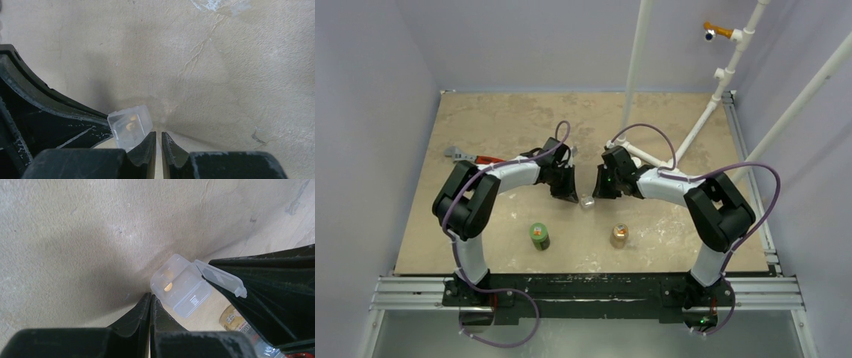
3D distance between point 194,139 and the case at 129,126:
66 millimetres
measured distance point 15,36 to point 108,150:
306 millimetres
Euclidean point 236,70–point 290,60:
35 millimetres
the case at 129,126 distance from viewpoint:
167 millimetres
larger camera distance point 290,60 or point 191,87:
Point 191,87
